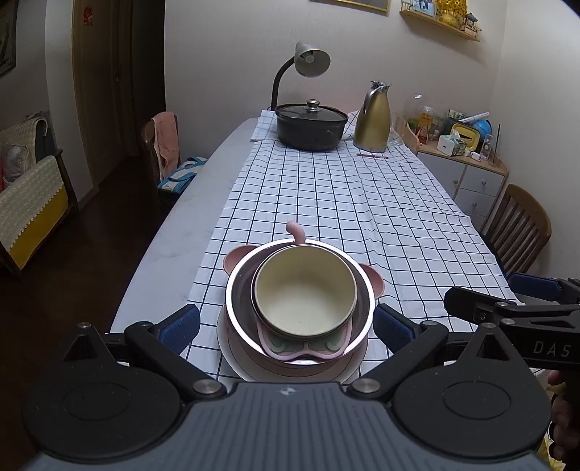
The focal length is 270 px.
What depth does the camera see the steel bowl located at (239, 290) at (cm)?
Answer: 33.6 centimeters.
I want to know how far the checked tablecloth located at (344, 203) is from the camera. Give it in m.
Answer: 0.660 meters.
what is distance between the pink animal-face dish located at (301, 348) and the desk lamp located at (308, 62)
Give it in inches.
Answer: 39.9 inches.
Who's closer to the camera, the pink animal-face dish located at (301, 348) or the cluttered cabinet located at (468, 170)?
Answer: The pink animal-face dish.
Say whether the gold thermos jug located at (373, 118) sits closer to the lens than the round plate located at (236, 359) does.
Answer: No.
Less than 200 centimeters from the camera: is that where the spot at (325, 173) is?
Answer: Yes.
